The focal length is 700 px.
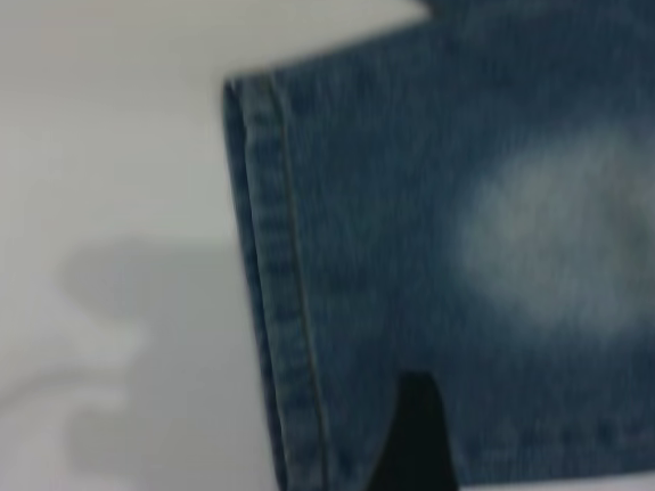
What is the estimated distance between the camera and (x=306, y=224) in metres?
0.25

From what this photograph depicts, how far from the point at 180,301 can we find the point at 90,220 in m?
0.04

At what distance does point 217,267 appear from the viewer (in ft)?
0.84

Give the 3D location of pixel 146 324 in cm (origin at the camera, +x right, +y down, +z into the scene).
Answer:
(-6.6, 2.9, 25.4)

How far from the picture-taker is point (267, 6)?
0.24m

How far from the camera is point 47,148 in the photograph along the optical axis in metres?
0.24

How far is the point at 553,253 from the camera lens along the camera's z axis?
0.870 ft

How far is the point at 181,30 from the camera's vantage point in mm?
244

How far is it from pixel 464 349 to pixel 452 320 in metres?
0.01

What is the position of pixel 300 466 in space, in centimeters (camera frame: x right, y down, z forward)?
(-1.0, 7.9, 25.0)

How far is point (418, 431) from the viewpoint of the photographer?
102 mm

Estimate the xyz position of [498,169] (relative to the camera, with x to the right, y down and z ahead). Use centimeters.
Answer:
(6.4, -2.9, 26.3)

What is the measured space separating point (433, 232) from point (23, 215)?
145 mm

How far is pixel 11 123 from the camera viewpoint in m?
0.24

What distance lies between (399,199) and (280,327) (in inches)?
2.53

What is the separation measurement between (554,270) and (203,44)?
153 mm

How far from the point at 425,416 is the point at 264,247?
151mm

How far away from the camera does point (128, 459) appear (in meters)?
0.25
